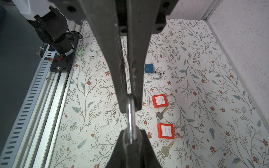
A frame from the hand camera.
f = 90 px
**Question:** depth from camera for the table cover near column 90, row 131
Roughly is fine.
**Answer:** 0.29 m.

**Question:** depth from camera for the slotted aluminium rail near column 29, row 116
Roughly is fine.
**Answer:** 0.29 m.

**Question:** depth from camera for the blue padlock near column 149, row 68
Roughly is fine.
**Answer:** 0.39 m.

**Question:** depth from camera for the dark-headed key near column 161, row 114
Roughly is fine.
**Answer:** 0.32 m.

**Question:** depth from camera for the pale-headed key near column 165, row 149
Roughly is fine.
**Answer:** 0.28 m.

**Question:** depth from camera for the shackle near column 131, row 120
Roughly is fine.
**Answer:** 0.06 m.

